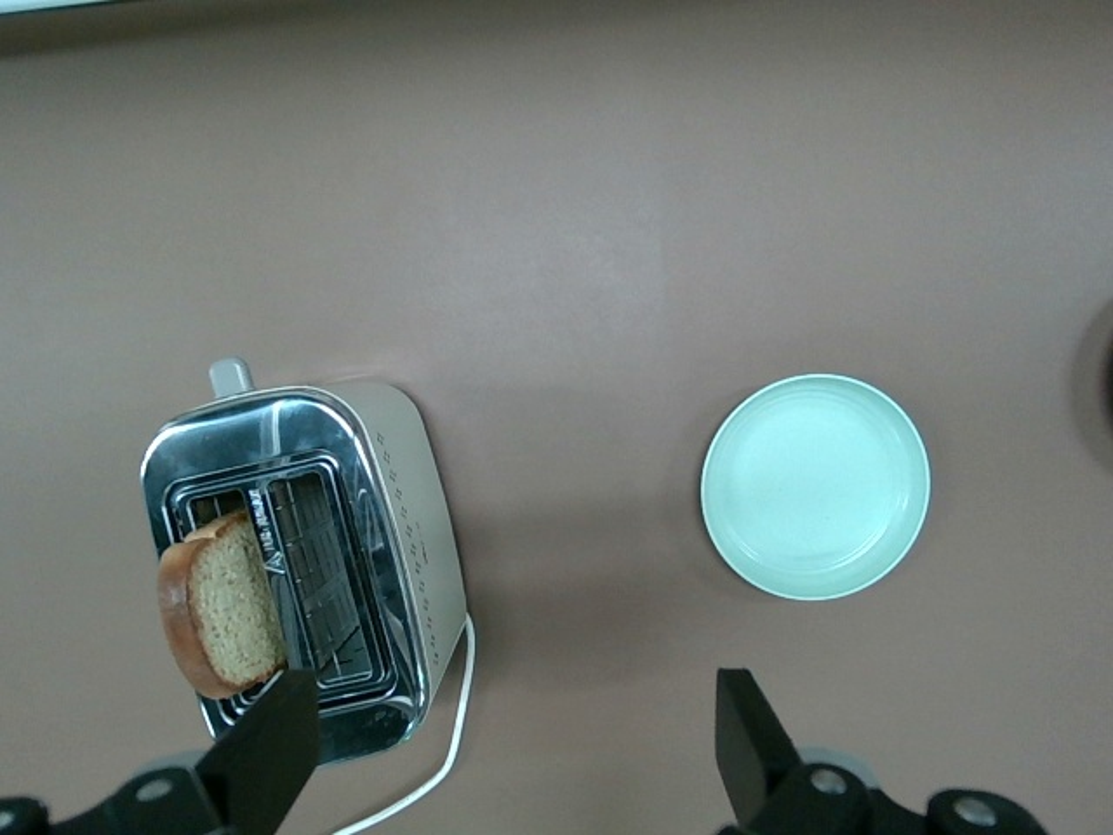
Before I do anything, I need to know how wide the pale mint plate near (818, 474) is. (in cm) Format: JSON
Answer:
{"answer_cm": 19.9}
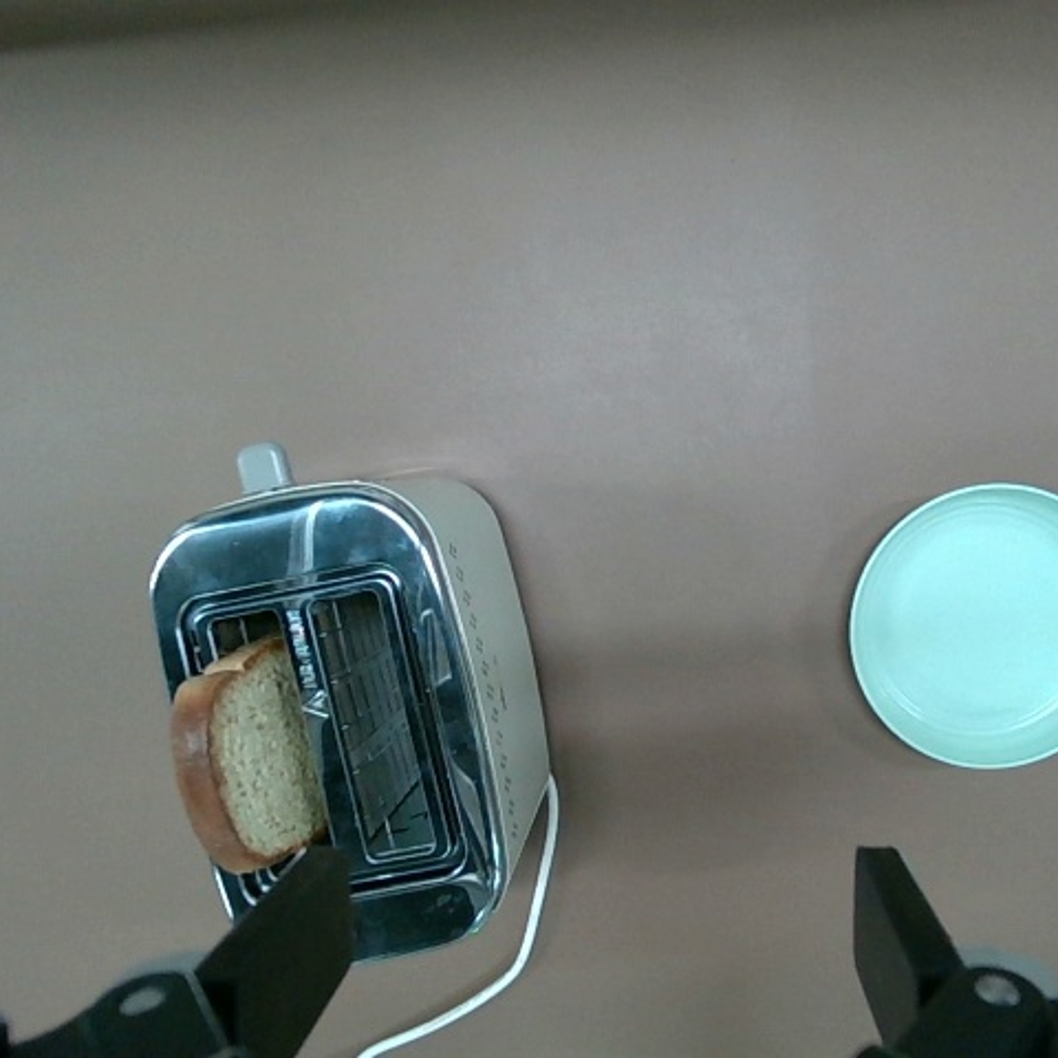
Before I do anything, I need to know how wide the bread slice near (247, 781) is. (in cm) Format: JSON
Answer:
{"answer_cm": 6.7}
